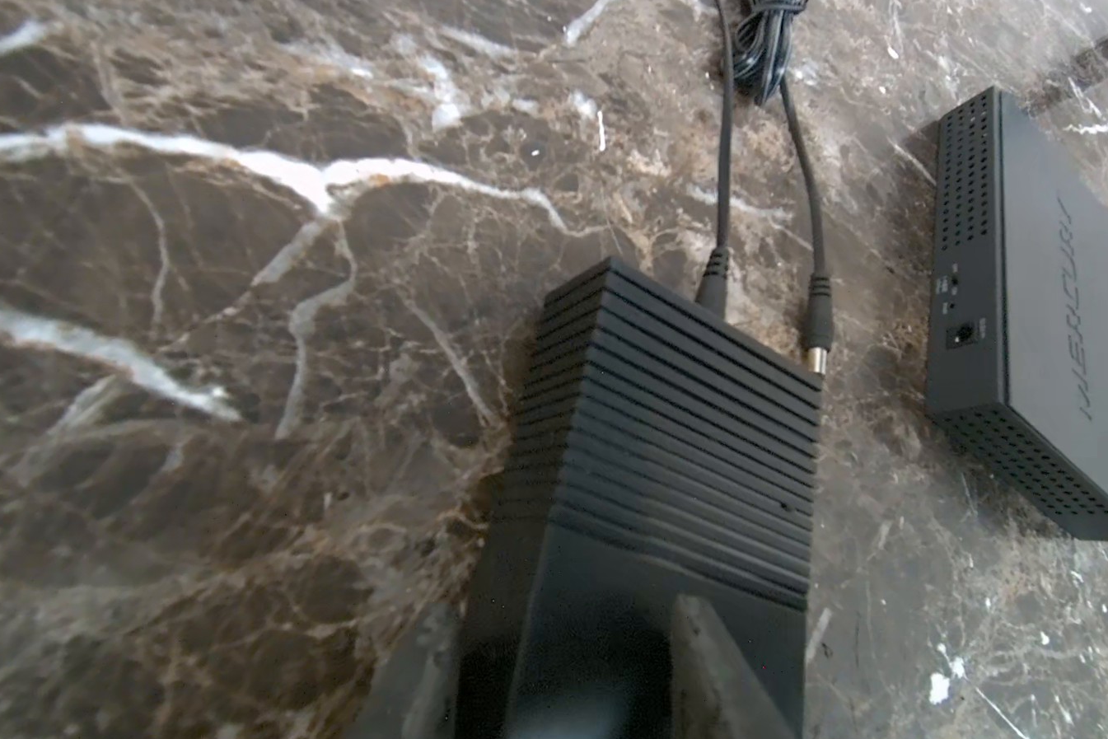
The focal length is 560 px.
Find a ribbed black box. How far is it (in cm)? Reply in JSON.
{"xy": [655, 493], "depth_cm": 10.1}
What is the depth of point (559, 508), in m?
0.092
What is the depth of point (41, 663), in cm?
8.0
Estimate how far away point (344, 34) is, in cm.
13.1
